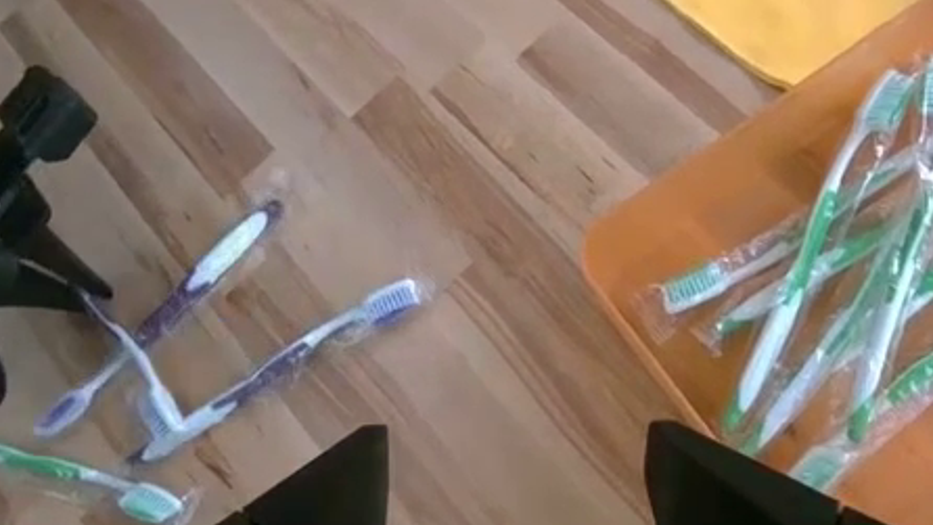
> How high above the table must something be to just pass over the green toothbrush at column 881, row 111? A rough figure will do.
3 centimetres.
